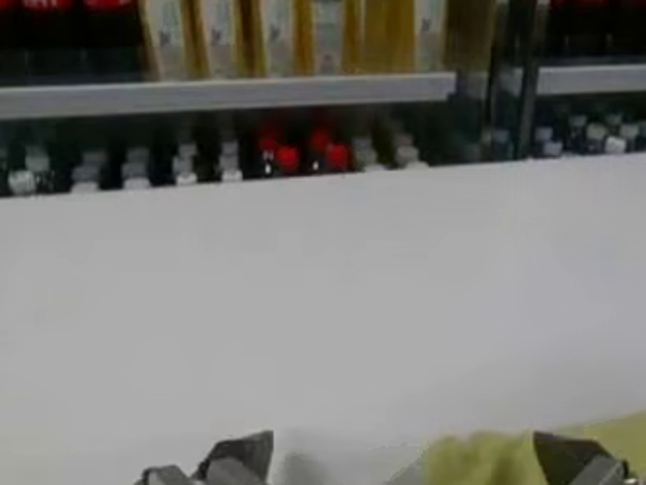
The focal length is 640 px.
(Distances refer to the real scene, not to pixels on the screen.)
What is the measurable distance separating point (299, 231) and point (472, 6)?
0.64m

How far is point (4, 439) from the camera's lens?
9.51 inches

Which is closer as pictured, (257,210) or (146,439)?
(146,439)

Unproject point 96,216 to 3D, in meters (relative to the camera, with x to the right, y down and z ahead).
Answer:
(-0.134, -0.015, 0.393)

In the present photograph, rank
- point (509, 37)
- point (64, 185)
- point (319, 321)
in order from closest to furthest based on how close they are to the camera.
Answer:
point (319, 321), point (509, 37), point (64, 185)

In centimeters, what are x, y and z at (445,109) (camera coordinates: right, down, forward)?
(19.3, -20.7, 100.8)

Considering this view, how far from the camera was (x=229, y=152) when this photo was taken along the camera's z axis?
1.07 m

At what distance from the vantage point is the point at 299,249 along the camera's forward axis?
359 mm

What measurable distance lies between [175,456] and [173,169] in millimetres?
838

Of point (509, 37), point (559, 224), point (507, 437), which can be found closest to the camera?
point (507, 437)

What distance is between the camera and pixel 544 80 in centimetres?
96.7

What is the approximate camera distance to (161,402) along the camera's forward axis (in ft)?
0.84

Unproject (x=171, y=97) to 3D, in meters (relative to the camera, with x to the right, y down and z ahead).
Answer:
(-0.202, -0.193, 0.894)

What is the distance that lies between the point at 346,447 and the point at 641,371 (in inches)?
5.38

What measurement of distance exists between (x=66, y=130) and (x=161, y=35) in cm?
30.0

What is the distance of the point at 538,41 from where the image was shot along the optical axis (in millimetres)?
860

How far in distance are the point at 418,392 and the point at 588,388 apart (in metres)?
0.07

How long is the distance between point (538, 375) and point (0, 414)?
0.22 metres

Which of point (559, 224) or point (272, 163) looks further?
point (272, 163)

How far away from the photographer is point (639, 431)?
0.770 feet

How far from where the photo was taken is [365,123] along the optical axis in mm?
1148

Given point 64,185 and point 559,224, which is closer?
point 559,224

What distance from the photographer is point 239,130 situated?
1.11 meters
